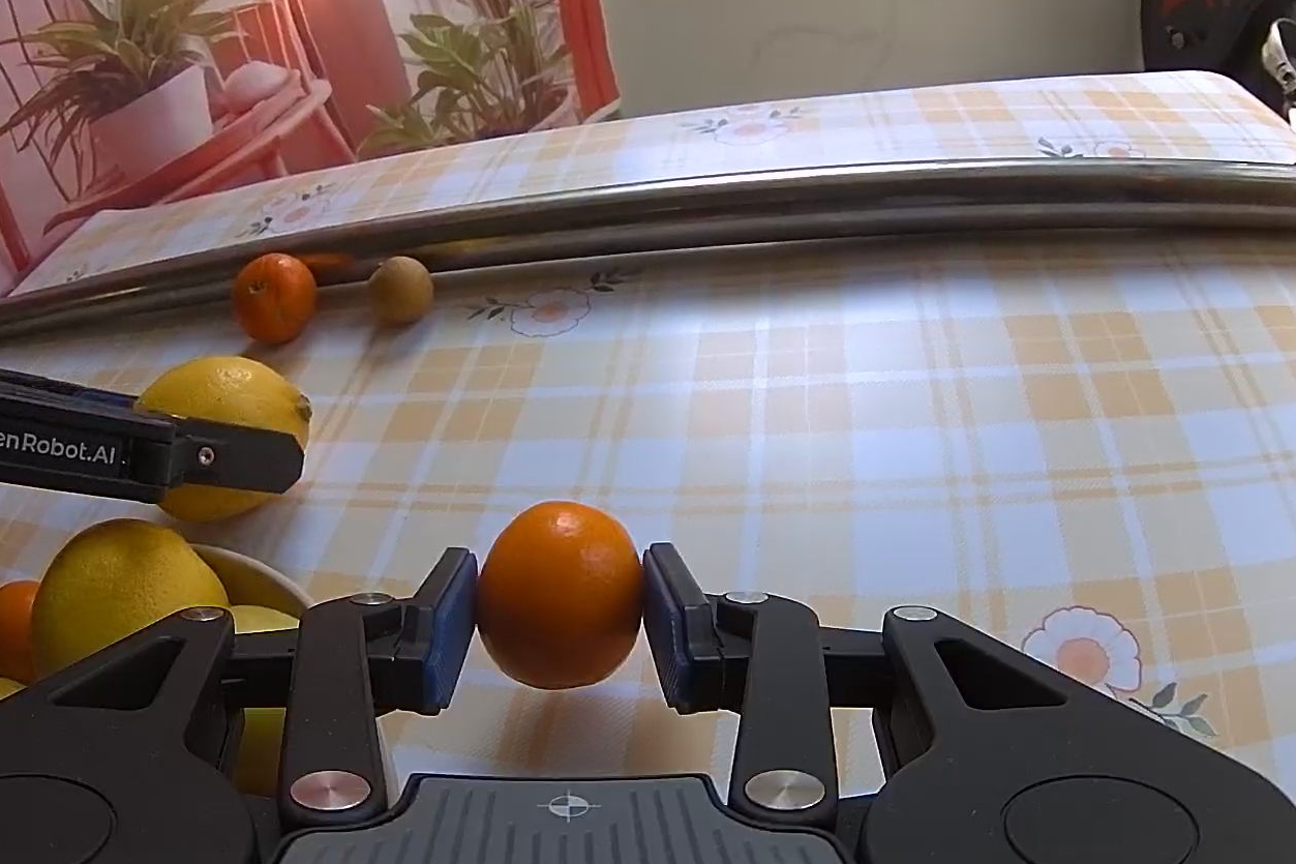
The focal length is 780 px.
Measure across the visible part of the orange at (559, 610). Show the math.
Actual span ≈ 3.4 cm
Opposite edges: (559, 501), (559, 688)
Span in the image = 688 - 501 = 187 px
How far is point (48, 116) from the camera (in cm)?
62.3
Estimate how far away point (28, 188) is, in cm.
63.4
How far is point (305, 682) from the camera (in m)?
0.074
